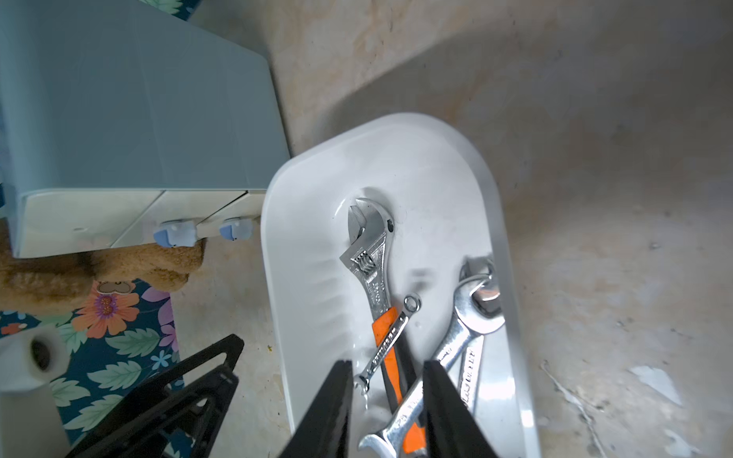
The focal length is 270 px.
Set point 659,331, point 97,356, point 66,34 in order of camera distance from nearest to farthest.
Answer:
point 659,331 < point 66,34 < point 97,356

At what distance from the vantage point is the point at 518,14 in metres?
0.145

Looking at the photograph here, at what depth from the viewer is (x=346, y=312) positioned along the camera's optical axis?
0.234 m

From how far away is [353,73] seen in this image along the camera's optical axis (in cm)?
21.1

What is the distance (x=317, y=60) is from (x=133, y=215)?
18.6 centimetres

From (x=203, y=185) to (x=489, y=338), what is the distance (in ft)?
0.713

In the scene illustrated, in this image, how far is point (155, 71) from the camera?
0.612 feet

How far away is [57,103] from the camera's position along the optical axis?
0.147 meters

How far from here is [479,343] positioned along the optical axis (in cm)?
16.8

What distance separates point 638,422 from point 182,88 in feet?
1.108

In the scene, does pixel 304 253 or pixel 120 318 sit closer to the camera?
pixel 304 253

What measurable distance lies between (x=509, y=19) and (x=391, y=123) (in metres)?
0.099

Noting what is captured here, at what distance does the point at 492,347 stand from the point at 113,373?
690mm

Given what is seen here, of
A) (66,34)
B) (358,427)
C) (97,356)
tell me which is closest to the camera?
(66,34)

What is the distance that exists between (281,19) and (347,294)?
249 millimetres

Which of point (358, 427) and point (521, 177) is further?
point (358, 427)

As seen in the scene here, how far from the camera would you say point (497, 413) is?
6.46 inches

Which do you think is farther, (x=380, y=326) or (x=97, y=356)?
(x=97, y=356)

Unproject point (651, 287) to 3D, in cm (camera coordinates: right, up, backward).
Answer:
(13.7, -2.6, -12.4)

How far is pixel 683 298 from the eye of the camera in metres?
0.118

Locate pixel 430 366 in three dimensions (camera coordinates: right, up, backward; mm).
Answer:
(20, -41, -85)

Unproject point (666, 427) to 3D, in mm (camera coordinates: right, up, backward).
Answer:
(145, -89, -125)

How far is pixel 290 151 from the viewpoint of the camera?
26.1 cm
